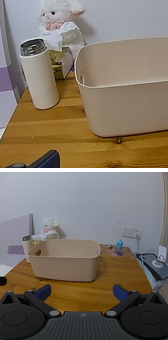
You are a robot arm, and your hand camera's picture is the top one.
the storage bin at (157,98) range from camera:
33 centimetres
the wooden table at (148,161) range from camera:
33 centimetres
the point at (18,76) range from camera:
84 centimetres
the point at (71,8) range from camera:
67 centimetres
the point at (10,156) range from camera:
39 centimetres
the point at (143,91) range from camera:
32 centimetres
